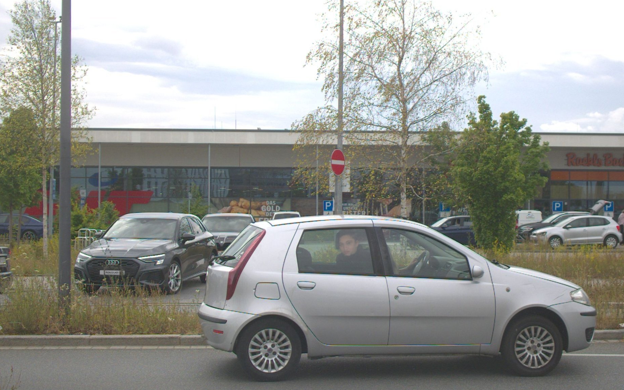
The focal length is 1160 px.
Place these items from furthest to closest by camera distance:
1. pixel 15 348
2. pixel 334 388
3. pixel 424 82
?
pixel 424 82 → pixel 15 348 → pixel 334 388

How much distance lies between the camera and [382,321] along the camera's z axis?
10419 millimetres

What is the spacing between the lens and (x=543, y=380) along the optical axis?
1068cm

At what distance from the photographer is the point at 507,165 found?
32422mm

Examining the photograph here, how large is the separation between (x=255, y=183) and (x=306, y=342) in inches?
2464

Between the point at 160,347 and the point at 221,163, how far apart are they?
60281 mm

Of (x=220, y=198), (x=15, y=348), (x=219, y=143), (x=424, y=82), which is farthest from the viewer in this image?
(x=220, y=198)

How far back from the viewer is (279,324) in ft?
33.8

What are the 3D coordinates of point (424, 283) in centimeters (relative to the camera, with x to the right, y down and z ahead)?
(102, 79, 1047)

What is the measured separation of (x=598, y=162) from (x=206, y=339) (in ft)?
220

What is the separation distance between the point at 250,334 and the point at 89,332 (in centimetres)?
343

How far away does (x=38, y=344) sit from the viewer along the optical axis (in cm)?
1256

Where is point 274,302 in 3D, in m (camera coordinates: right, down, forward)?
(-0.33, 0.95, 10.28)

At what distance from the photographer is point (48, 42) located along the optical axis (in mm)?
28111

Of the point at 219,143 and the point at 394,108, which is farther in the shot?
the point at 219,143

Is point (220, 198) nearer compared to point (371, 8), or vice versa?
point (371, 8)

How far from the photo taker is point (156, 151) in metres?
72.4

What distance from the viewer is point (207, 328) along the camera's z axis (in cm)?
1018

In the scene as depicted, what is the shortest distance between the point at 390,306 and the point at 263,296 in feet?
3.76

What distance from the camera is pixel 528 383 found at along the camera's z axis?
1052 cm

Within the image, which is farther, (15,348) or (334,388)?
(15,348)

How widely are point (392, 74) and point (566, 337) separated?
699 inches

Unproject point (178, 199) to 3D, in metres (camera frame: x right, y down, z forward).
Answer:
(-8.33, 0.25, 72.34)
